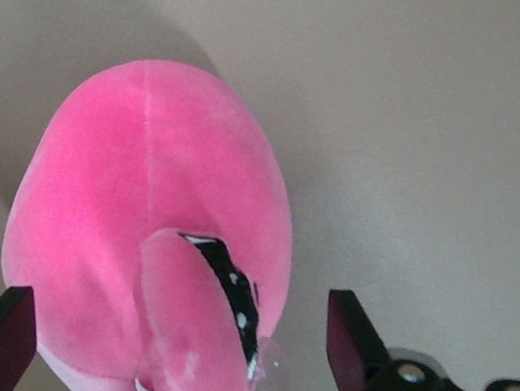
### what's the forward distance to the toy at <140, 191> from the fingertips along the gripper's axis
[inches] Number only.
0.8

### Please give the horizontal and the vertical move that line up the jaws with the toy at <140, 191>. [inches] Number only. Count right and up as positive.
-0.7, 1.5

